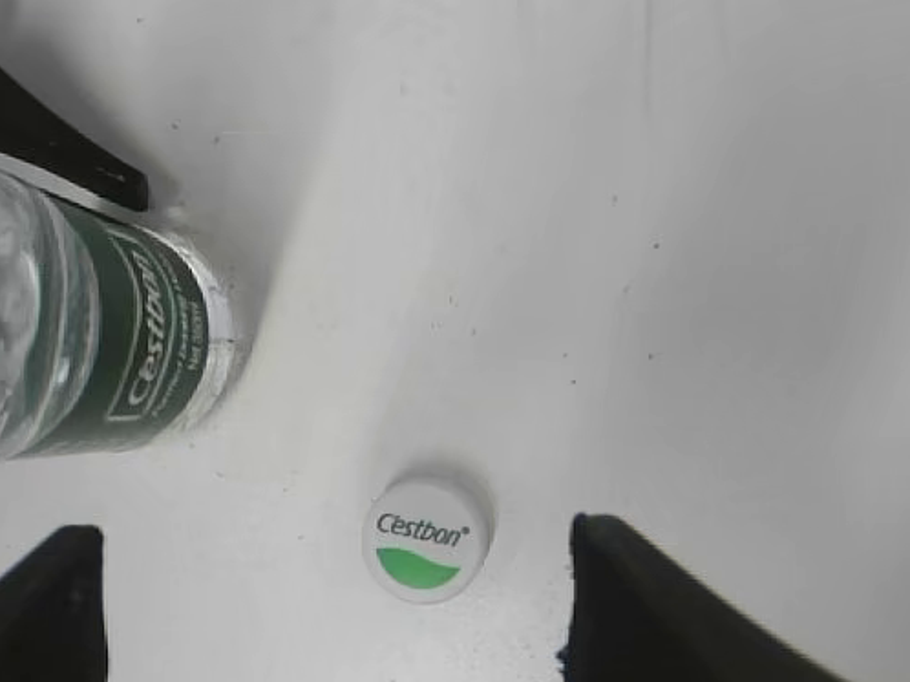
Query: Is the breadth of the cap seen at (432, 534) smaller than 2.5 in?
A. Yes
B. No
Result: A. Yes
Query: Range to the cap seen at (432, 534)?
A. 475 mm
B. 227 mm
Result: B. 227 mm
